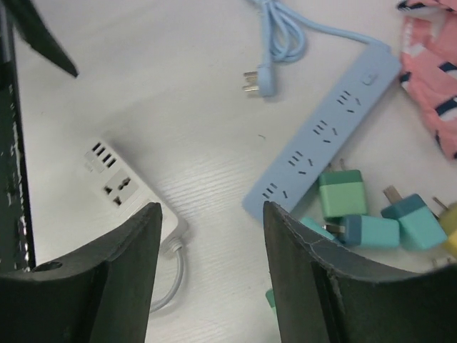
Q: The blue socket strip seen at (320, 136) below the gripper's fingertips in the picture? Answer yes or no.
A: no
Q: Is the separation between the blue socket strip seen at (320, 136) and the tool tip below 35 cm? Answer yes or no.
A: yes
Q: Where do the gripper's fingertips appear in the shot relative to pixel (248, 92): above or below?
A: below
